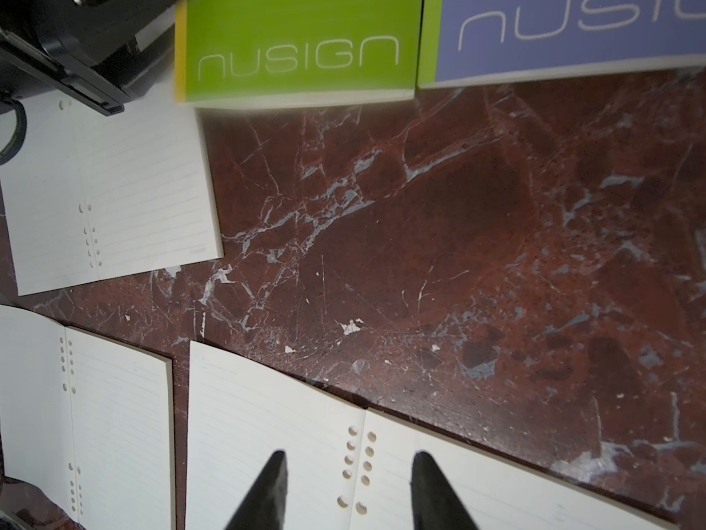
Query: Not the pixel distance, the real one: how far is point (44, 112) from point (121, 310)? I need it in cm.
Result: The distance is about 19.0 centimetres.
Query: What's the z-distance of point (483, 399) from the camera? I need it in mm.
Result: The depth is 179 millimetres.
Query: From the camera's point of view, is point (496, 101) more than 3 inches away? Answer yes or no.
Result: yes
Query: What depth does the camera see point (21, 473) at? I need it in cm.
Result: Looks like 40.2 centimetres.
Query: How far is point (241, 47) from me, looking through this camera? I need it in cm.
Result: The camera is 19.6 centimetres from point (241, 47).
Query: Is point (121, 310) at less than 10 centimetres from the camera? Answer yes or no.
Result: no
